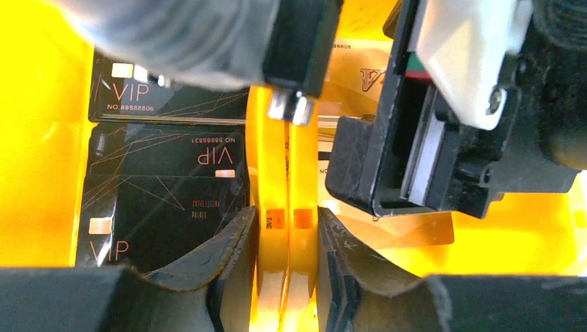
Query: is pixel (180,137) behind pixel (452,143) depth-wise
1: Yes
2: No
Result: 1: Yes
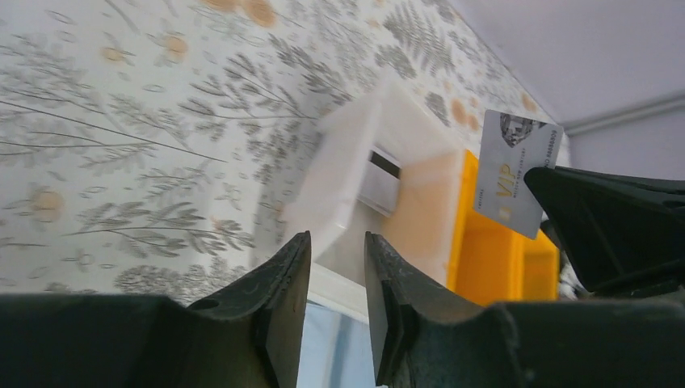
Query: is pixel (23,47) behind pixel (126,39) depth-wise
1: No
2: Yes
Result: 1: No
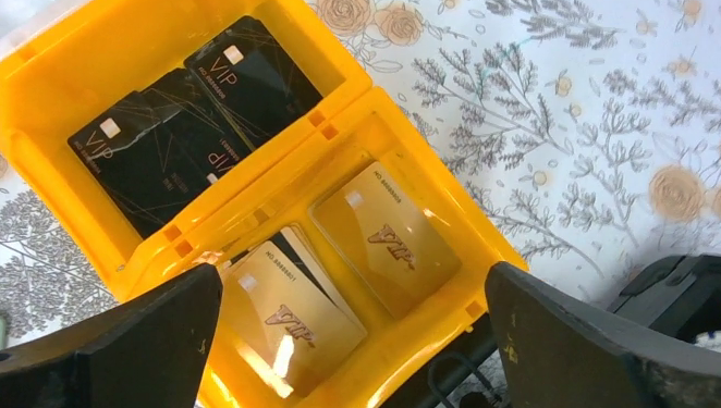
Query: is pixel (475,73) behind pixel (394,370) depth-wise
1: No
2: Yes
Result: 2: Yes
